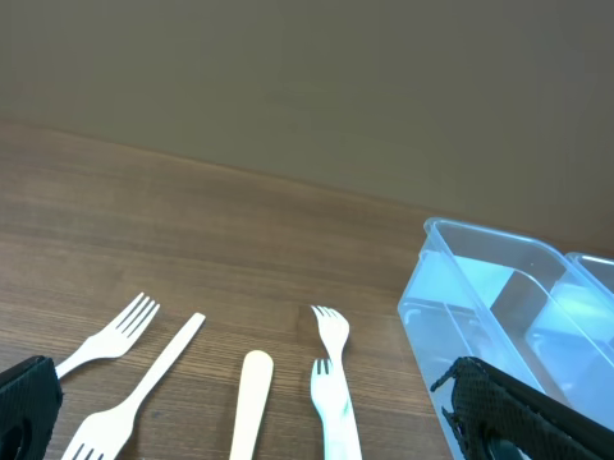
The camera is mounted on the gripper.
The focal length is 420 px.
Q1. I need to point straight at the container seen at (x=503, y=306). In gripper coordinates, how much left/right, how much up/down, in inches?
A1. Move the gripper 9.8in right and 7.1in down.

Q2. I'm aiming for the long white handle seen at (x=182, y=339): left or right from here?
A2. Confirmed: left.

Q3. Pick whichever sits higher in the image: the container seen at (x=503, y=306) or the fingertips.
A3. The container seen at (x=503, y=306) is higher in the image.

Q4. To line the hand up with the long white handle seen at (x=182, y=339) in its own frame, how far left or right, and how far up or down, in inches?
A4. Go 2.3in left and 5.6in down.

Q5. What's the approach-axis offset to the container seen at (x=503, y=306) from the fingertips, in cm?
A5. The container seen at (x=503, y=306): 27.1cm.

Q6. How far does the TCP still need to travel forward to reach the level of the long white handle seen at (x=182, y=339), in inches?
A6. 7.1in more.

